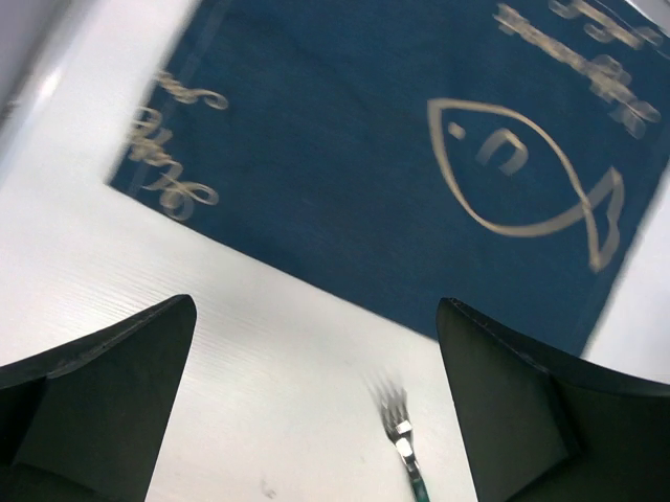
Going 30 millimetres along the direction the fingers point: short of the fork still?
yes

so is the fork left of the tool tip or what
no

